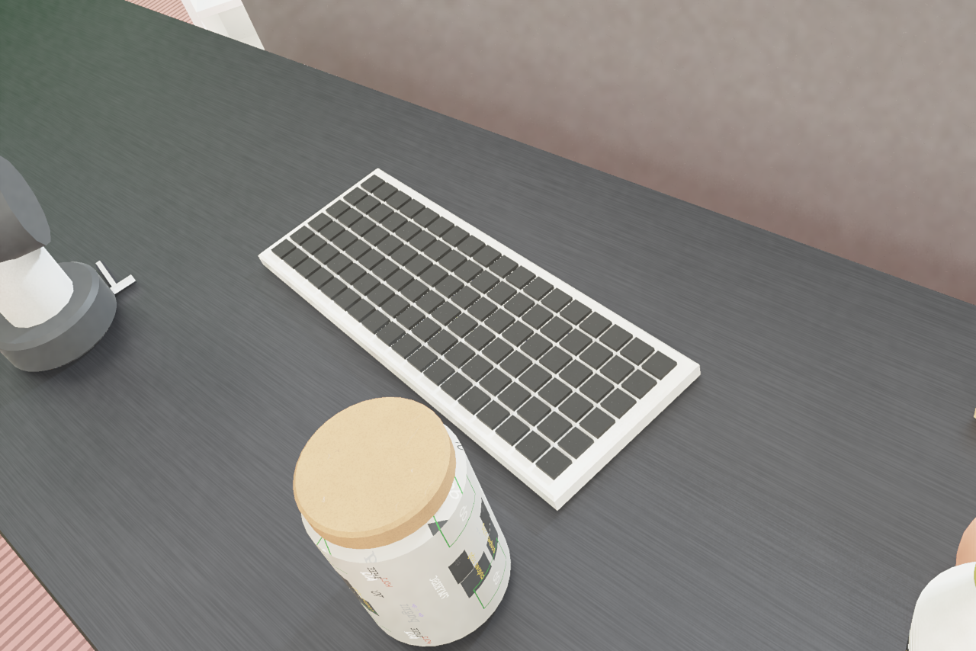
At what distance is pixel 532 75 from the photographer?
119.6 cm

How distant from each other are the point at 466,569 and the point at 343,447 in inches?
3.52

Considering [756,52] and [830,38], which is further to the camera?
[756,52]

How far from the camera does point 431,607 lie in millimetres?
482

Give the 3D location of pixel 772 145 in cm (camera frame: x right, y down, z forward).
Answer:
(30.5, -19.2, 99.5)

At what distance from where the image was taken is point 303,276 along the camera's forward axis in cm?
73.3

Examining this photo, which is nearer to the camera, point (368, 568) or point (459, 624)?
point (368, 568)

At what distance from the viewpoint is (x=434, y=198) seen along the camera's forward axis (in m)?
0.78

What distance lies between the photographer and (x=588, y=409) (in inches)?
22.90

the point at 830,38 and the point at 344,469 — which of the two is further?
the point at 830,38

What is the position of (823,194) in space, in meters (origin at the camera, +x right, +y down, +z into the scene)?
(0.358, -0.140, 0.993)

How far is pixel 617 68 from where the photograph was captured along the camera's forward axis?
107.8 cm

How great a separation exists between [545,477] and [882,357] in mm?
222

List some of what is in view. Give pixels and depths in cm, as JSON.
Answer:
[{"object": "keyboard", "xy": [482, 333], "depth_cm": 64.5}]

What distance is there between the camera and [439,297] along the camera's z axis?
679 mm

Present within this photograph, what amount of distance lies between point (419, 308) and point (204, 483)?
0.19m

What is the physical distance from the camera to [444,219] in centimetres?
73.6

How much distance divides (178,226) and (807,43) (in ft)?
2.00
